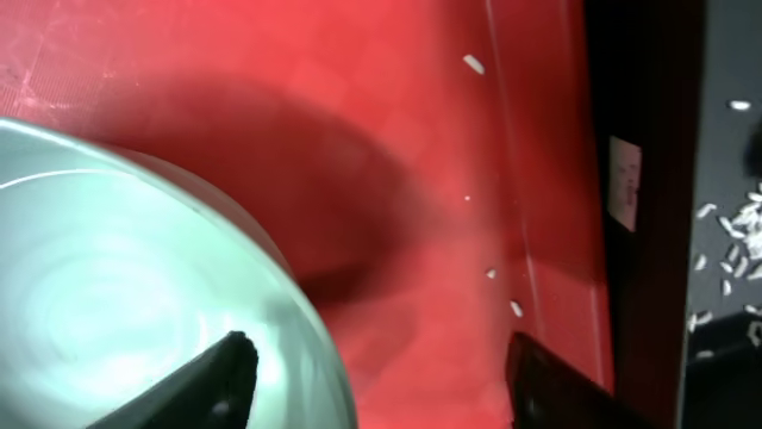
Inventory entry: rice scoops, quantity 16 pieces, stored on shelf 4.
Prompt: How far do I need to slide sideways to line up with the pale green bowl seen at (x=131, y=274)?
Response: 0.063 m to the left

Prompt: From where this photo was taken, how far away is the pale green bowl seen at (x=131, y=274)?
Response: About 0.098 m

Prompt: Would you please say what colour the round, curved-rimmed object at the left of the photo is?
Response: It is a pale green.

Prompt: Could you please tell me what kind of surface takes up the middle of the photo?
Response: A shiny red surface with a faint checked pattern.

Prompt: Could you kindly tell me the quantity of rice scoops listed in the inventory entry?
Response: 16 pieces

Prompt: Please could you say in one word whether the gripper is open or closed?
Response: Open

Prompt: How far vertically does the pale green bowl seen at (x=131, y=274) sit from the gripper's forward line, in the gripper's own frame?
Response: 0.016 m up

